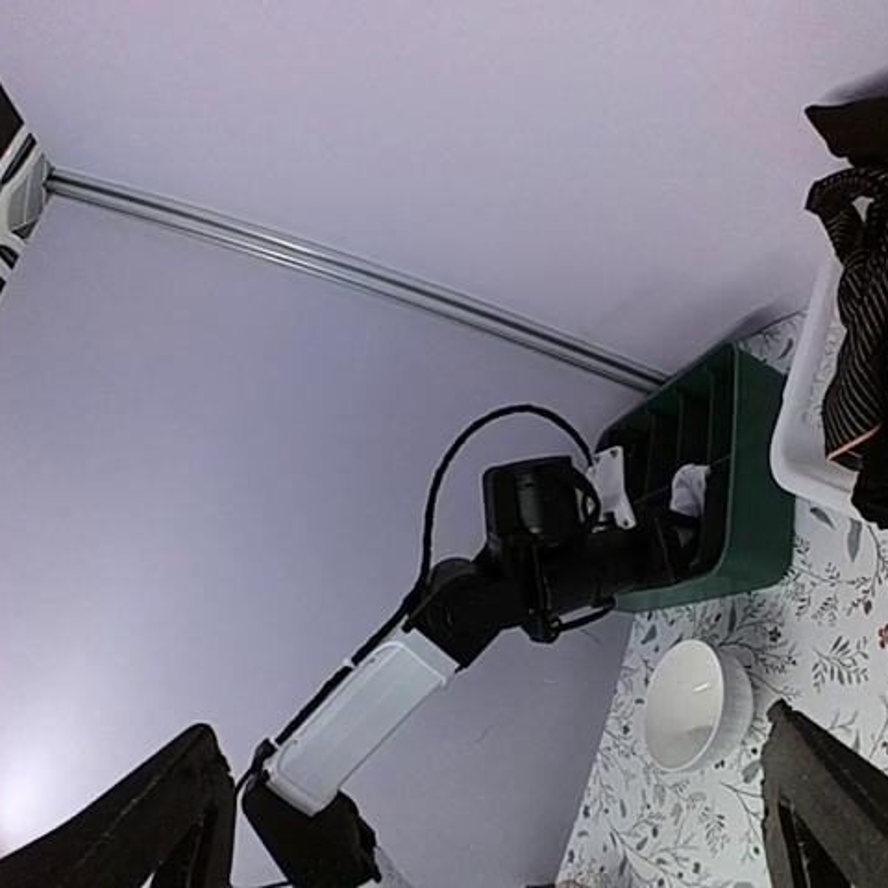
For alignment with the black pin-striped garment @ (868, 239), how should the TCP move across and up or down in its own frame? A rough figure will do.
Move 22 cm to the right and 6 cm up.
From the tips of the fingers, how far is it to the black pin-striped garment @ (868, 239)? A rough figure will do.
I'd put it at 34 cm.
